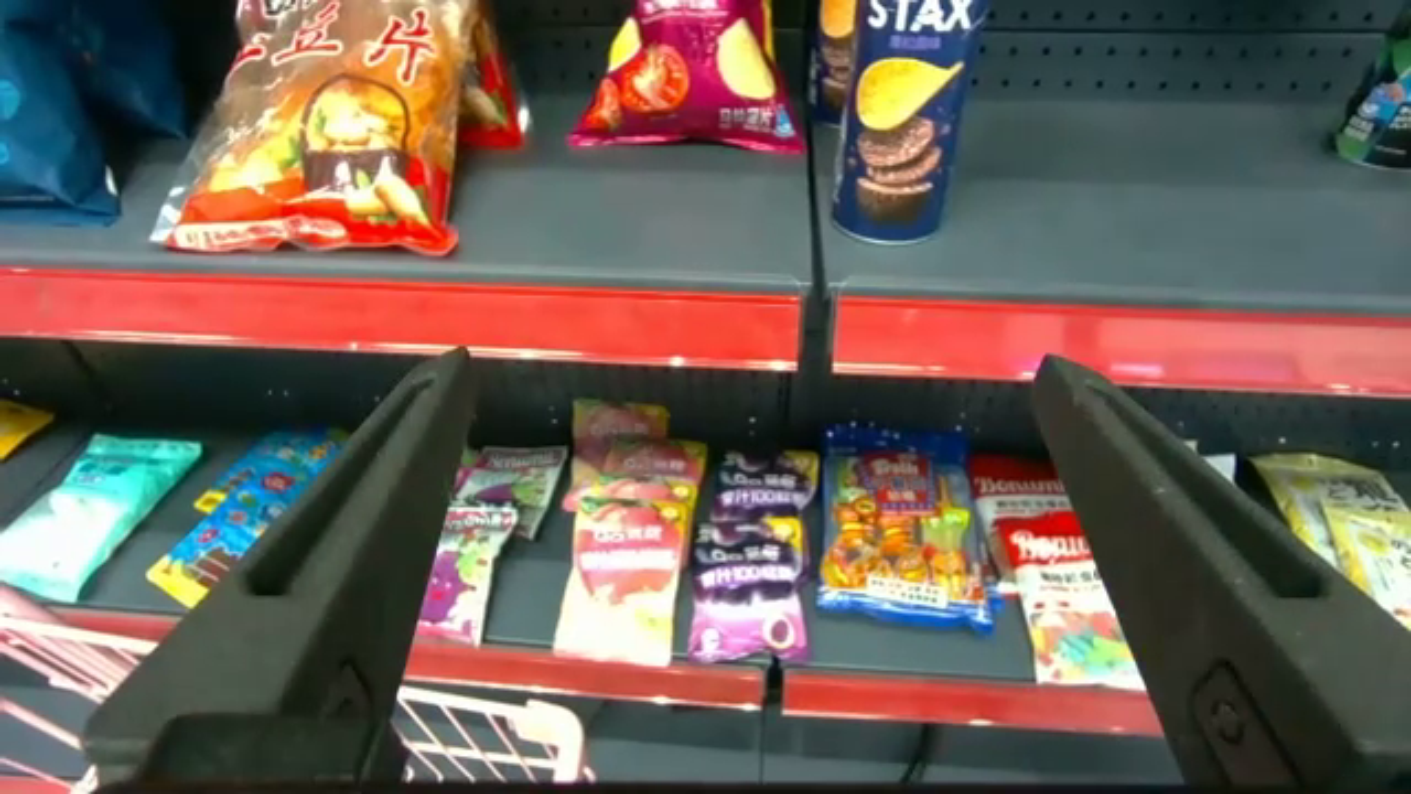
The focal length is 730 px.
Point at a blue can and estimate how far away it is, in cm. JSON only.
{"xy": [878, 206], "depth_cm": 41.1}
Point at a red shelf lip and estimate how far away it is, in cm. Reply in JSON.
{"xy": [556, 323], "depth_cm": 39.9}
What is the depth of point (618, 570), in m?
0.704
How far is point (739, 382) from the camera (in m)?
0.827
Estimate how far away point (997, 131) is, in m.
0.552
